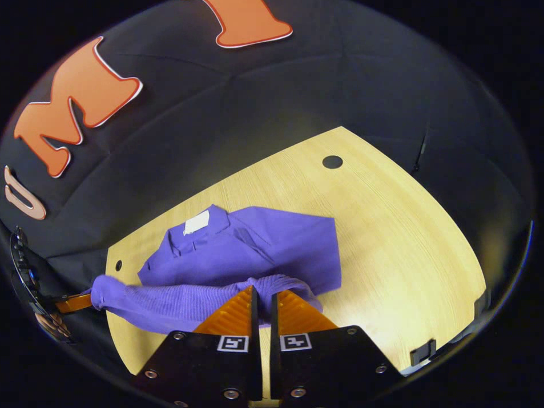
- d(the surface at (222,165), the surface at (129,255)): 50cm
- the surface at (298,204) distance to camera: 42cm
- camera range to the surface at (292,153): 54cm
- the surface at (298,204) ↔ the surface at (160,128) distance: 36cm
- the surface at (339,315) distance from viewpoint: 24cm
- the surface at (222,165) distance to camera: 49cm
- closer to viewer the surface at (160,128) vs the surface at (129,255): the surface at (160,128)
